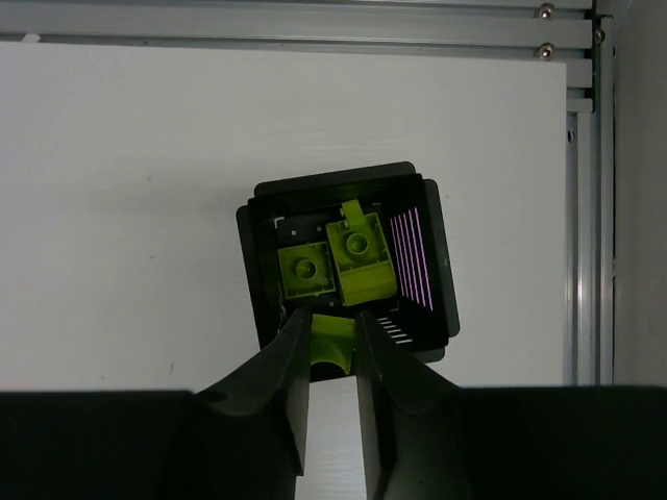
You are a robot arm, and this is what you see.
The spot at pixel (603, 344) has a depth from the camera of 29.3 centimetres.
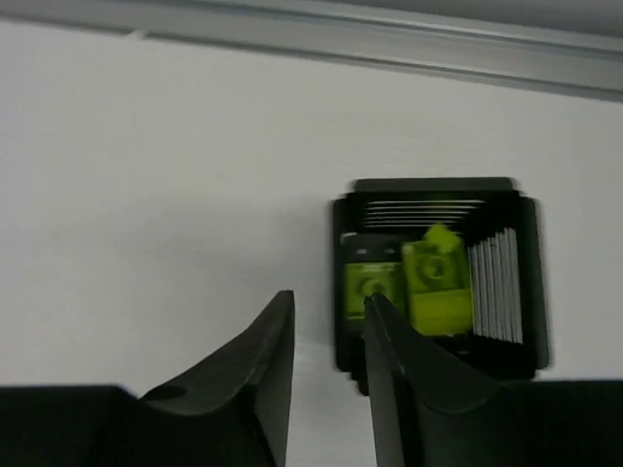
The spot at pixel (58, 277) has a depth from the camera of 30.5 centimetres.
